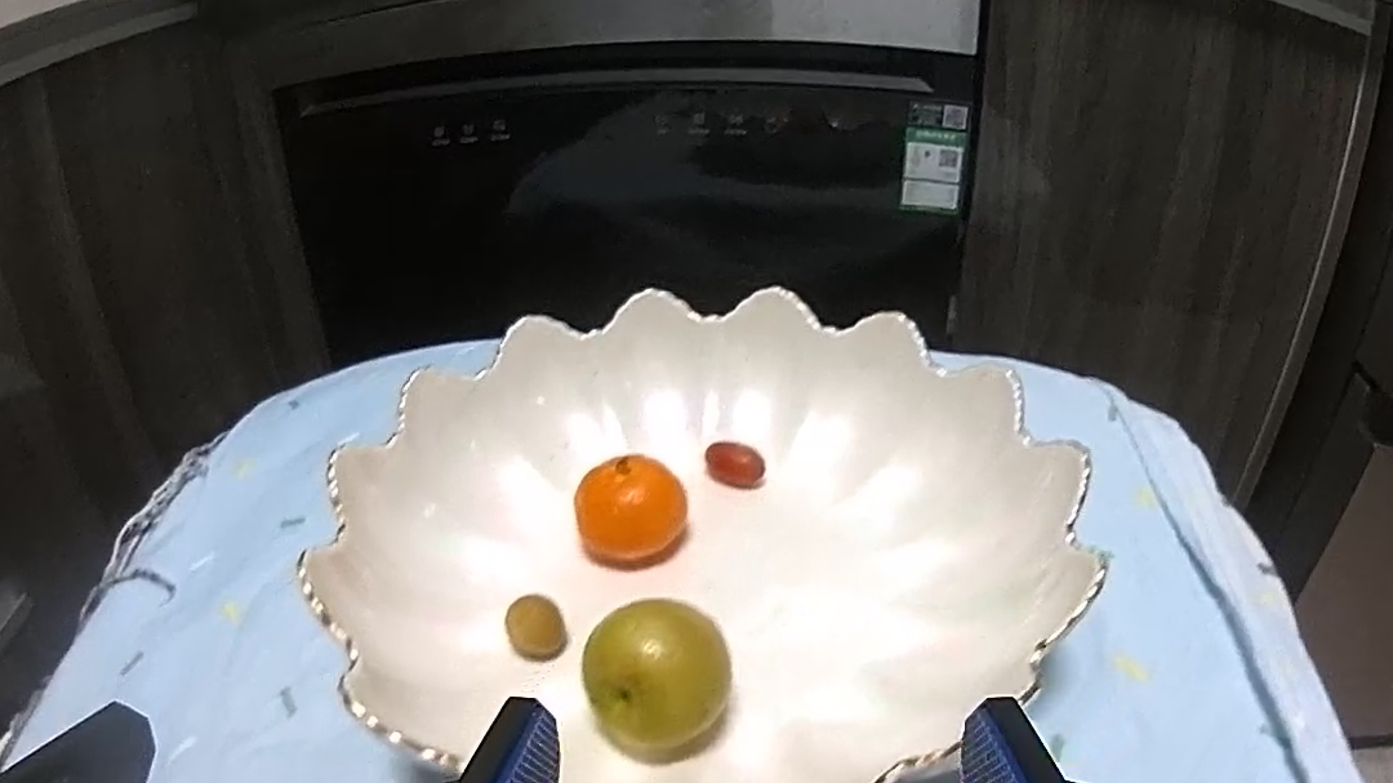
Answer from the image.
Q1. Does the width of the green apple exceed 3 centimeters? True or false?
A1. true

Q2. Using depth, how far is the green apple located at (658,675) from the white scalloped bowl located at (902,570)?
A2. It comes to 12.6 centimeters.

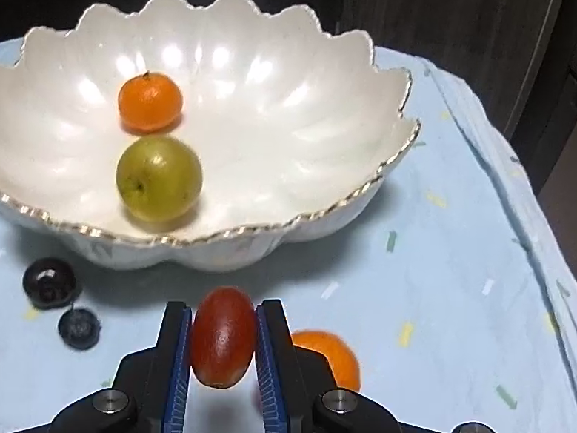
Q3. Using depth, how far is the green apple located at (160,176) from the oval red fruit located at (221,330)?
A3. It comes to 13.4 centimeters.

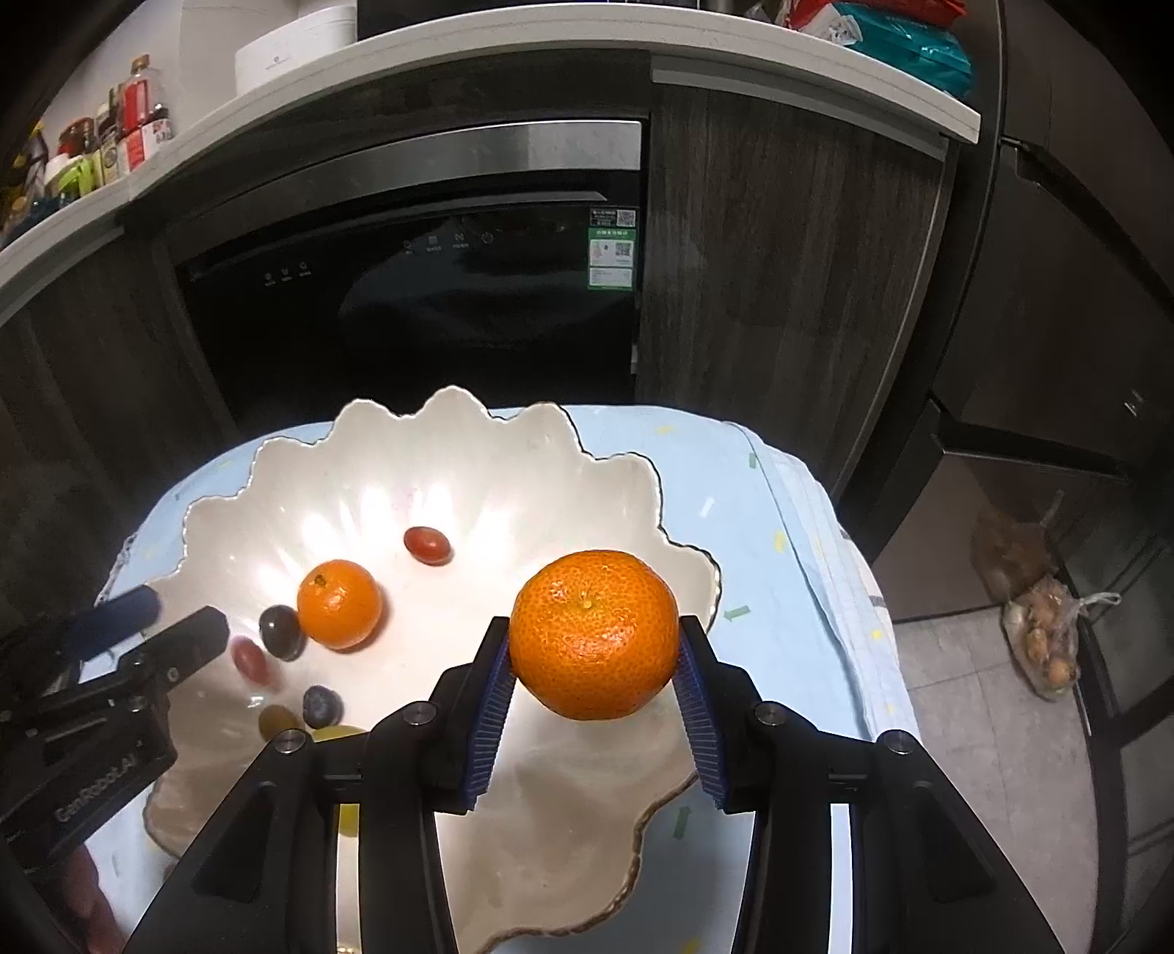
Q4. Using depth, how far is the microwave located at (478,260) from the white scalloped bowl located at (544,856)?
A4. It comes to 45.9 centimeters.

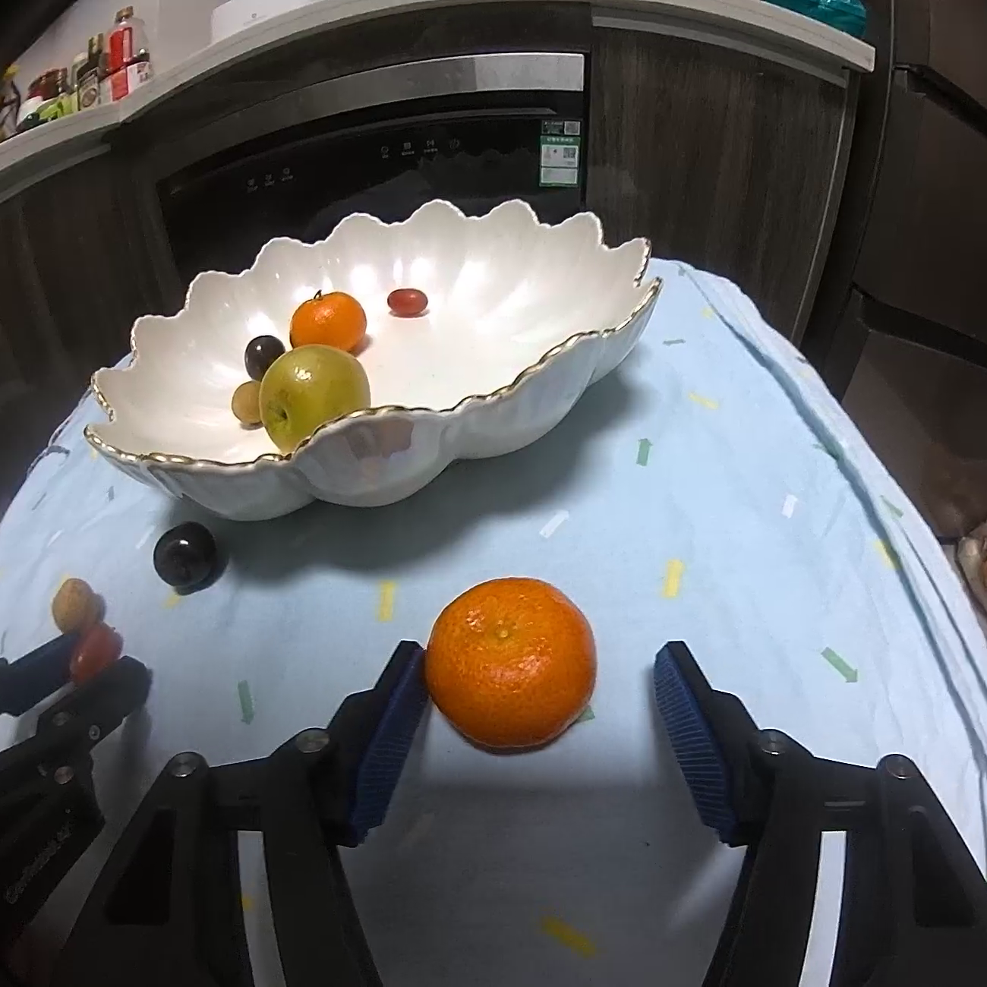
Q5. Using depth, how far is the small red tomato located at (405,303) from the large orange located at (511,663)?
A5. It comes to 25.0 centimeters.

